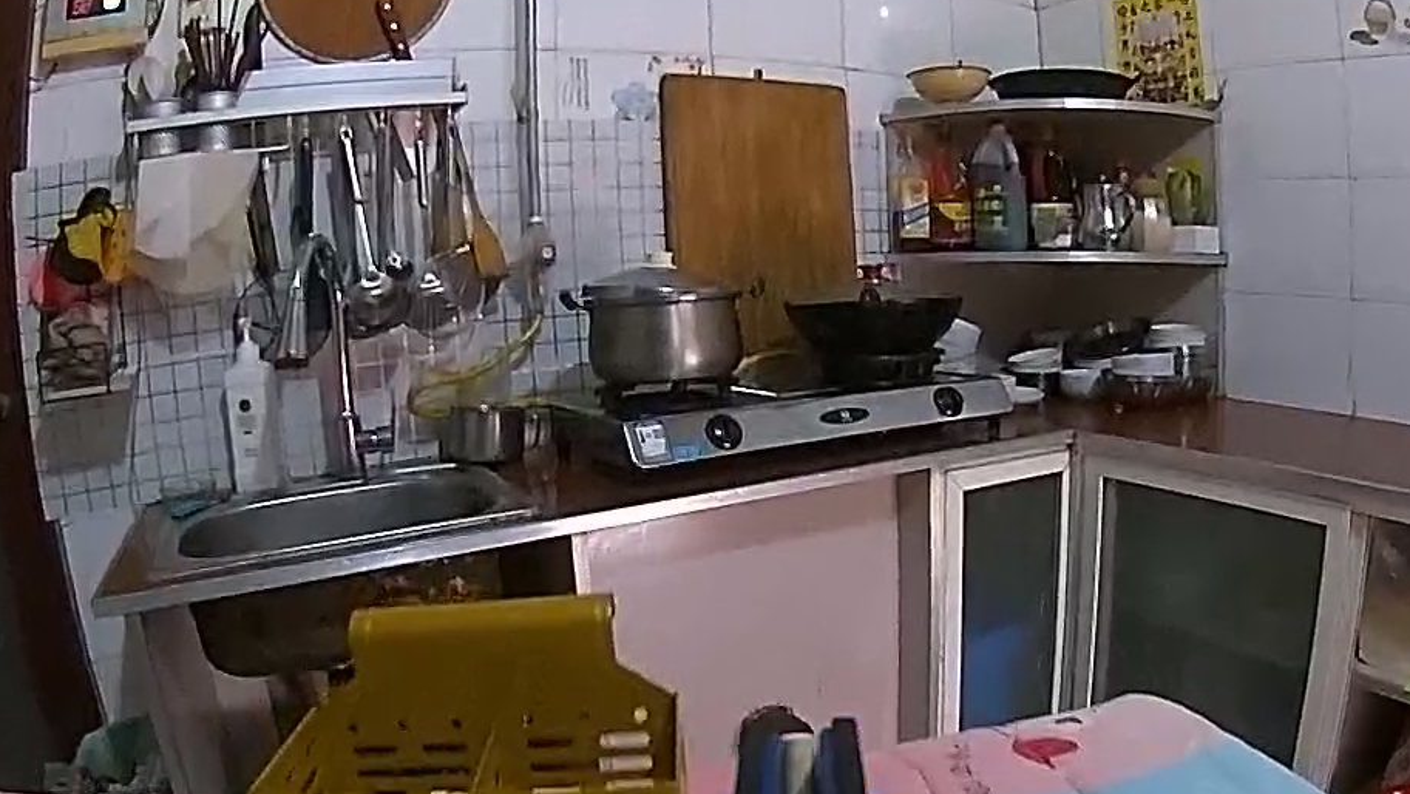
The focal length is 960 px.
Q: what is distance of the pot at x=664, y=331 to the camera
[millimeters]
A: The pot at x=664, y=331 sits about 1392 mm away.
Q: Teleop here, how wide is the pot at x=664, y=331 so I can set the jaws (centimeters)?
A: 22.4 cm or so.
